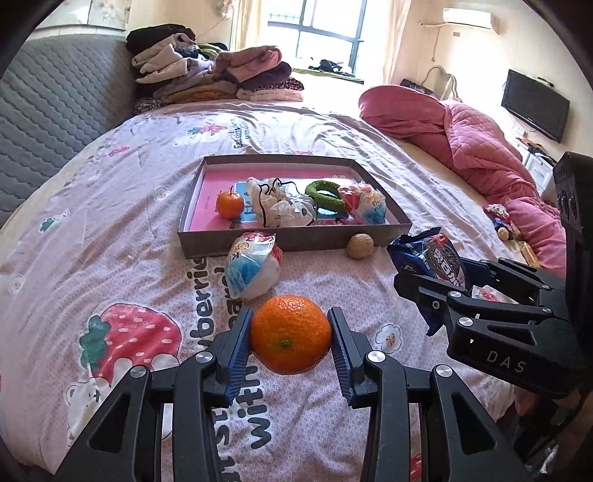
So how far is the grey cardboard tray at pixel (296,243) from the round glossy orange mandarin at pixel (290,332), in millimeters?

~174 millimeters.

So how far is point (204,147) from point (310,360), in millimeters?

~516 millimeters.

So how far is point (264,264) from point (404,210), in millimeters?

~306 millimeters.

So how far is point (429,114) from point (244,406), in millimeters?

~1054 millimeters.

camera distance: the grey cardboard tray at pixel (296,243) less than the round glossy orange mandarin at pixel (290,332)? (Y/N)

N.

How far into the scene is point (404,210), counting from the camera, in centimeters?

~37.5 centimeters.

